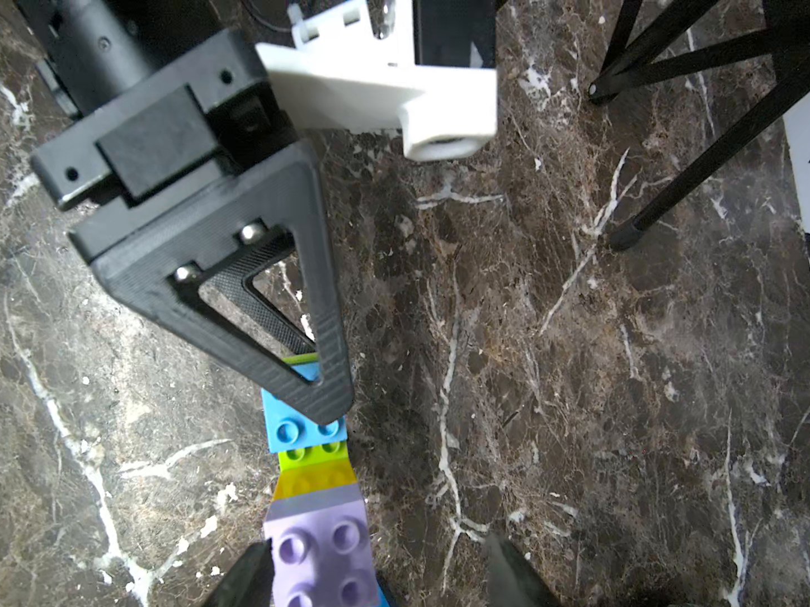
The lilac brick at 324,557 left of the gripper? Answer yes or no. Yes
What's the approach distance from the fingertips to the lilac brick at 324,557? Approximately 16 millimetres
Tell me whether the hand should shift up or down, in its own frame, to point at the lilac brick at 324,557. Down
